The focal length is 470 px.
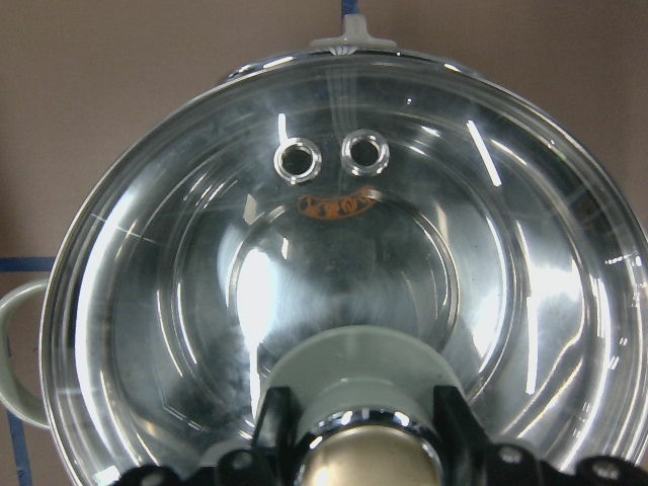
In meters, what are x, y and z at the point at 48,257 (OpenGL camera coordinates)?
(-0.186, -0.012, -0.307)

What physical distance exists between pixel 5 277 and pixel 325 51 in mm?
274

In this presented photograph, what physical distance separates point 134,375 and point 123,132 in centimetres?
16.1

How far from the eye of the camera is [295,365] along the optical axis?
15.2 centimetres

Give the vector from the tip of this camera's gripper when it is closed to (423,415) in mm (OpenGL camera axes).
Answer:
(17, 8, 22)

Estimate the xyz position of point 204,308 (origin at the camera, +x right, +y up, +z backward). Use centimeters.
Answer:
(-6.2, -3.4, -23.0)

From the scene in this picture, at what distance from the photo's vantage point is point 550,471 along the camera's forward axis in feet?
0.36

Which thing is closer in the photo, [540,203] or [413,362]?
[413,362]

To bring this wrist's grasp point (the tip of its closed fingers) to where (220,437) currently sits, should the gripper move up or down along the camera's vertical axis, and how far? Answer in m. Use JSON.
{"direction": "down", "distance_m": 0.038}

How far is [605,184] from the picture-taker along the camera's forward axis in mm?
170

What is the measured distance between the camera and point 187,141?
17.4 centimetres

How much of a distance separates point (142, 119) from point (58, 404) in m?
0.18

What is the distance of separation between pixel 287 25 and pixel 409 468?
0.25 meters

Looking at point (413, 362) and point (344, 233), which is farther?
point (344, 233)

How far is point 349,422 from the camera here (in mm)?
127

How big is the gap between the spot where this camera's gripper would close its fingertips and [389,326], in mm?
96

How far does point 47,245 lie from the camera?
12.03 inches

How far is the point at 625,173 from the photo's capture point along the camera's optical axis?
0.30 m

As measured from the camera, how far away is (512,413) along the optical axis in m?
0.22

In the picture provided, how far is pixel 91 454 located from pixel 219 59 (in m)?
0.22

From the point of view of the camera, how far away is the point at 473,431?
0.12m

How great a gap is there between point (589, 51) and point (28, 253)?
0.38 meters

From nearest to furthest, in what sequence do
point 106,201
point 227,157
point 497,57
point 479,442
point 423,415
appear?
point 479,442 → point 423,415 → point 106,201 → point 227,157 → point 497,57

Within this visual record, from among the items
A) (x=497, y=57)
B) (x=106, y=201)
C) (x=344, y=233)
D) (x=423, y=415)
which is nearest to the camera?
(x=423, y=415)

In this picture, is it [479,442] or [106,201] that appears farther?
[106,201]

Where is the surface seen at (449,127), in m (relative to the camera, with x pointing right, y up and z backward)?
(0.047, 0.044, -0.184)

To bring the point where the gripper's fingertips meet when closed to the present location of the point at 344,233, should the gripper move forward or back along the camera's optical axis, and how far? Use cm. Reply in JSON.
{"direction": "forward", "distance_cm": 7.3}
